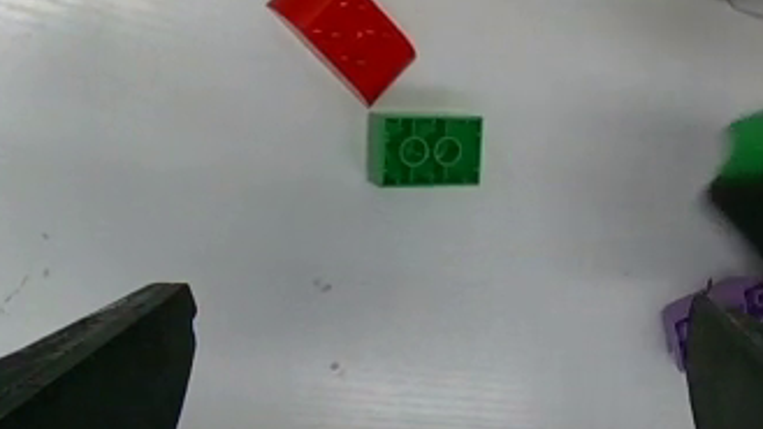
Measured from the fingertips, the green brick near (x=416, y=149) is 25.9 cm away.
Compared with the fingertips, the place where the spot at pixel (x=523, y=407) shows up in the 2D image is lower.
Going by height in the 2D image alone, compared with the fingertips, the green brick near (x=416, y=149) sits higher.
